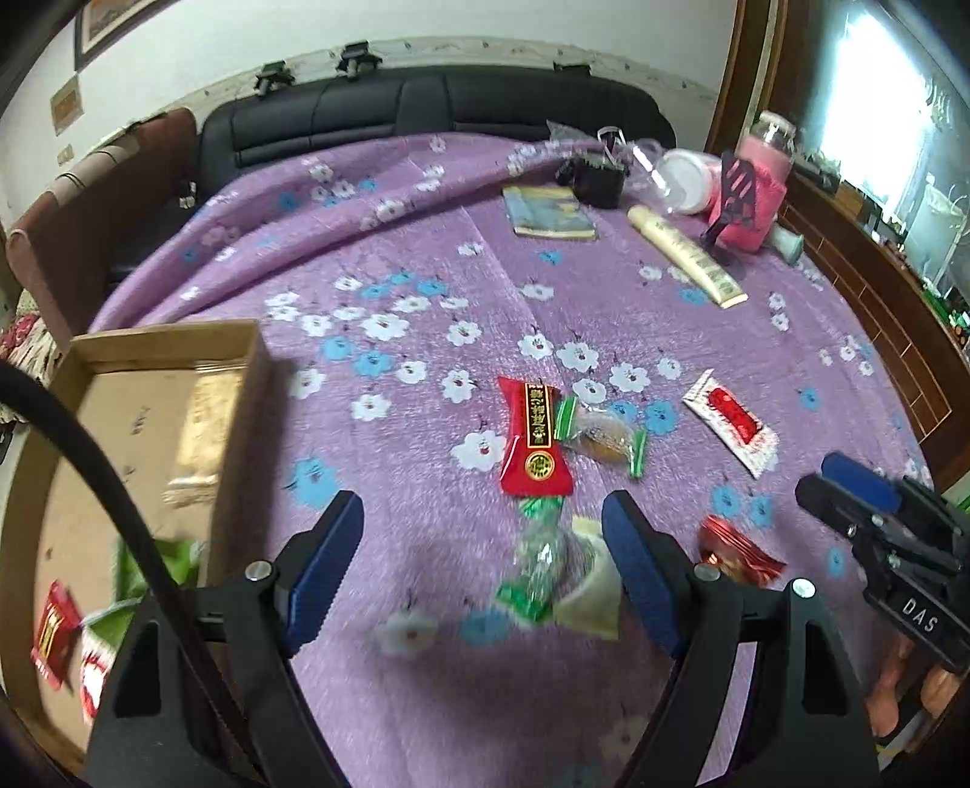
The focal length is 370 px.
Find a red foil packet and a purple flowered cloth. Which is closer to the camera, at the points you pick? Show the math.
Red foil packet: at (533, 466), depth ≈ 17.2 cm
Purple flowered cloth: at (388, 280), depth ≈ 26.4 cm
Comparison: 17.2 < 26.4
Closer to the camera: red foil packet
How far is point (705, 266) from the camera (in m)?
0.28
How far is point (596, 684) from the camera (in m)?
0.12
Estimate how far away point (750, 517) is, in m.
0.17
